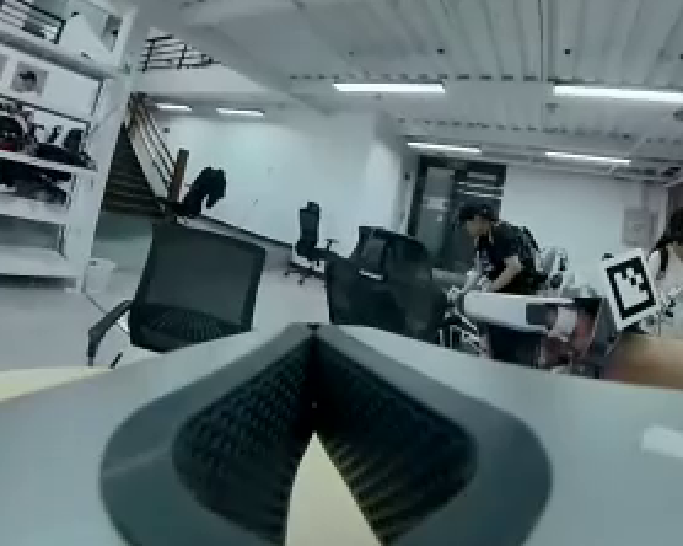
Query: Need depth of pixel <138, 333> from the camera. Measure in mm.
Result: roughly 1388 mm
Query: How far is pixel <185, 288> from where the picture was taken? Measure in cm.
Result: roughly 143.7 cm
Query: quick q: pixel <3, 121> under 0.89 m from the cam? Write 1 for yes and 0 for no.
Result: 0
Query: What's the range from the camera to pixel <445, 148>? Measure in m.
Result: roughly 4.509 m
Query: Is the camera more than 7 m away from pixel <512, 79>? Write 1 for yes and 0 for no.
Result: 0
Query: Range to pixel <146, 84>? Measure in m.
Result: roughly 4.642 m
